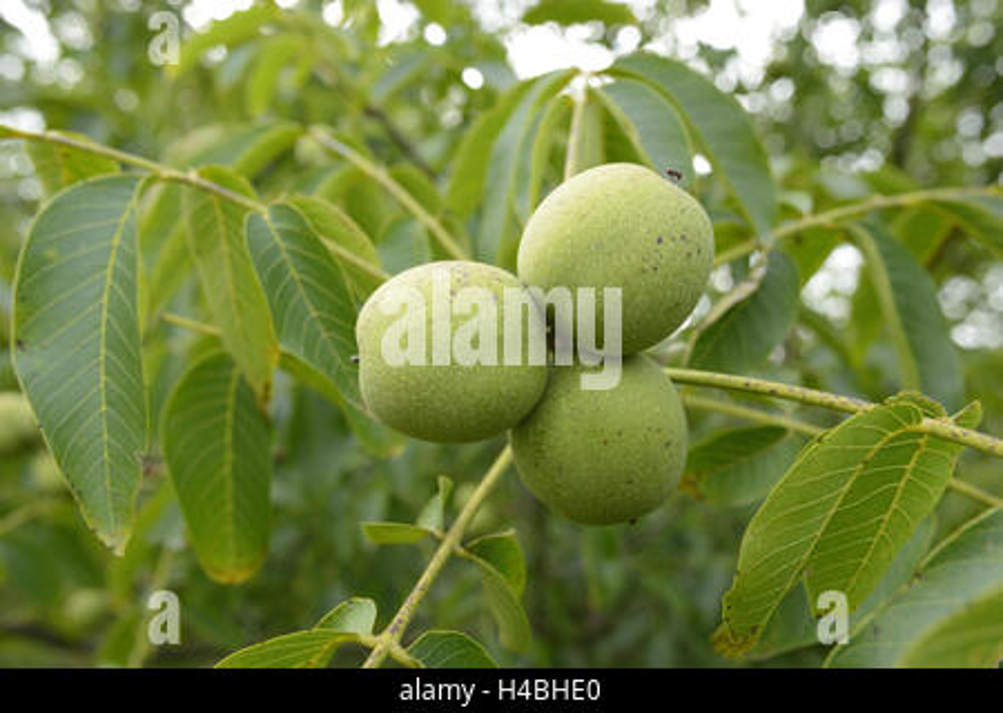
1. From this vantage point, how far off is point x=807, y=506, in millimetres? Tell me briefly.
Point x=807, y=506 sits about 262 mm away.
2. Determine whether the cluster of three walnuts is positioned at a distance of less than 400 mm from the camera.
yes
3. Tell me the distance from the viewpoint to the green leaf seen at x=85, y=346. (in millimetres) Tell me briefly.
About 297 mm from the camera.
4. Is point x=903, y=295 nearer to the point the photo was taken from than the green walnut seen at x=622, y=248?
no
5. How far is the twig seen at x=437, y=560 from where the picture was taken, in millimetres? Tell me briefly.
296 mm or so.
